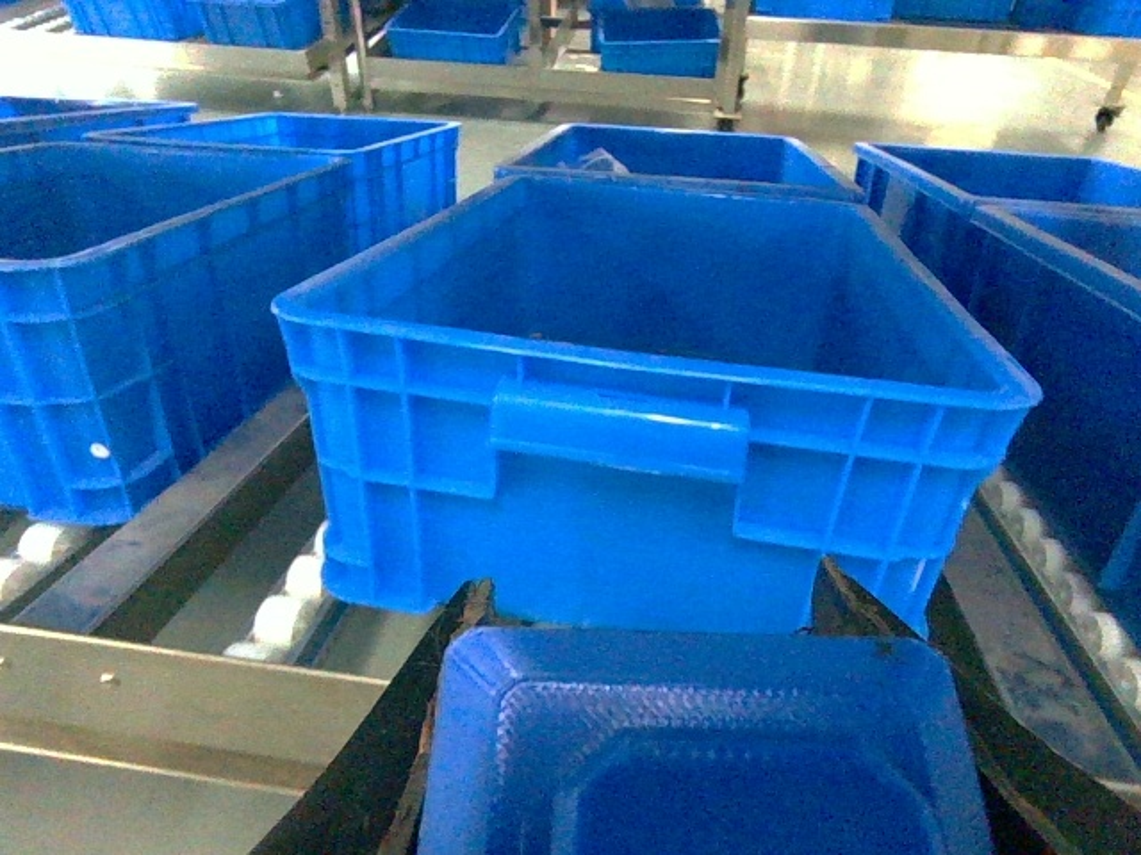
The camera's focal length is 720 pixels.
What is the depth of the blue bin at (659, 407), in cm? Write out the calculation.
True size: about 29.3 cm
Edges: (298, 380), (1009, 435)
Size in pixels = sqrt((1009 - 298)^2 + (435 - 380)^2) = 713 px
Distance = focal length * true size / size in pixels = 720 * 29.3 / 713 = 29.6 cm
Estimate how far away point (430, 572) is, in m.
0.367
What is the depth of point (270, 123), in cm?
106.1
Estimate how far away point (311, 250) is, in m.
0.639
